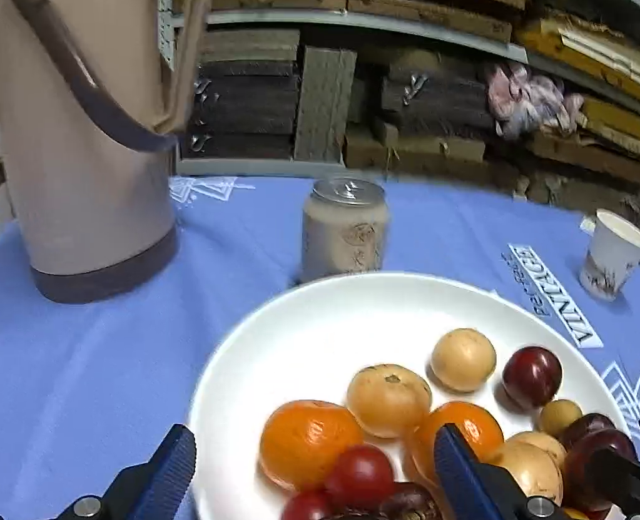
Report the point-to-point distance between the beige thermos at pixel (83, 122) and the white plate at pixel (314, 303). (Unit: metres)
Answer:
Somewhere around 0.209 metres.
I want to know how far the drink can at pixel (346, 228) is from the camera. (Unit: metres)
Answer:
Roughly 0.262 metres from the viewpoint.
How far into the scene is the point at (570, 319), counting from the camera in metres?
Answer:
It's 0.313 metres away.
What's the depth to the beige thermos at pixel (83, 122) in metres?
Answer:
It's about 0.221 metres away.
